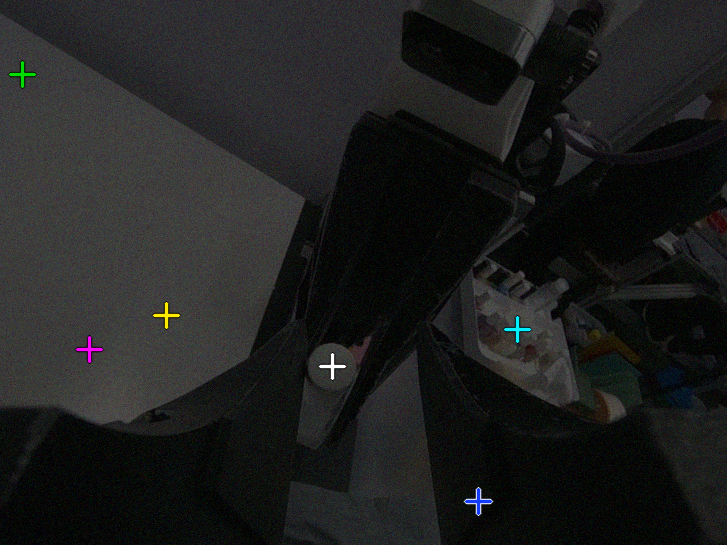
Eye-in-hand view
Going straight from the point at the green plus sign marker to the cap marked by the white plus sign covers 68.6 centimetres.
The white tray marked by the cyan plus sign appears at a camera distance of 81.6 centimetres.
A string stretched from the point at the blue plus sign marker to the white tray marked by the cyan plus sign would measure 79.4 centimetres.
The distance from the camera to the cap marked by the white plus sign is 14.6 centimetres.
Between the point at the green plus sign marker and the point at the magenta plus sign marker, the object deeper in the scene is the point at the green plus sign marker.
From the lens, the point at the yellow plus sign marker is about 52.2 centimetres away.
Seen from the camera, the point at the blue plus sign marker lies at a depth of 6.9 centimetres.
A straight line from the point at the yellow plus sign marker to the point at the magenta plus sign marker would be 8.9 centimetres long.
